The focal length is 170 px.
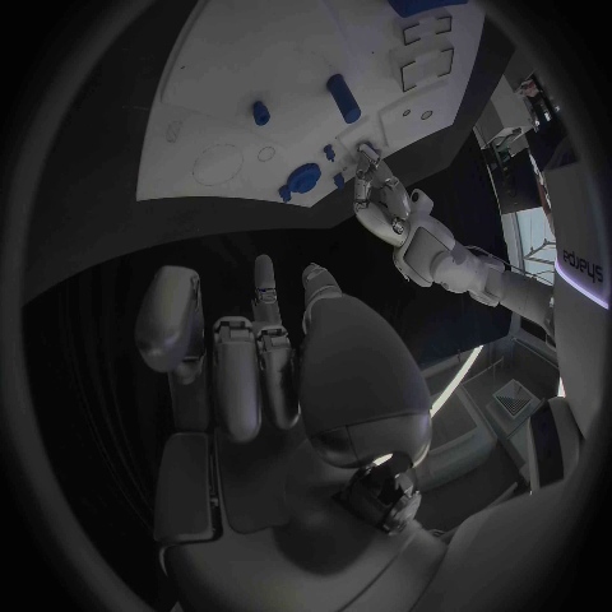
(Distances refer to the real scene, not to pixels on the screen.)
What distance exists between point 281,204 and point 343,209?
0.335m

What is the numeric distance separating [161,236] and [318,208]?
409 mm

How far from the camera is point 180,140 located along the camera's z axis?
0.340 ft

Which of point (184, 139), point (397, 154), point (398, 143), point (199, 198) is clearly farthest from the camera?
point (397, 154)

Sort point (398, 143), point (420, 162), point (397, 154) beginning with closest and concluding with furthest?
1. point (398, 143)
2. point (397, 154)
3. point (420, 162)

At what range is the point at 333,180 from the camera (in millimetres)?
338

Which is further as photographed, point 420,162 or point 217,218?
point 420,162

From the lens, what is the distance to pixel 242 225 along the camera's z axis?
356 millimetres

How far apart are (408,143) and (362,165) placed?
156mm

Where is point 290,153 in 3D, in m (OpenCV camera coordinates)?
(-0.018, -0.171, 0.203)

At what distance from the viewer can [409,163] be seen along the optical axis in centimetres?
36.5

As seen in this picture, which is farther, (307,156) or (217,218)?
(217,218)

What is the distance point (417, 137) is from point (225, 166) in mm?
361

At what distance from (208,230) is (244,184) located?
12.5 centimetres

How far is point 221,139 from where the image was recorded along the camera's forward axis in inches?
5.14

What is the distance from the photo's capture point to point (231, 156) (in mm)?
159

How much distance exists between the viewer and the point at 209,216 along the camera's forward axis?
0.830ft

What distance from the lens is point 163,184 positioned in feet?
0.438

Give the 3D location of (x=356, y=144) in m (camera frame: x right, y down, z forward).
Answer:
(0.086, -0.208, 0.221)

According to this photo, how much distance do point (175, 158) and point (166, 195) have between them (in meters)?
0.052

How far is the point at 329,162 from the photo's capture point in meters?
0.263

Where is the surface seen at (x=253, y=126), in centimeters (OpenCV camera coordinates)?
(-4.7, -13.5, 12.3)
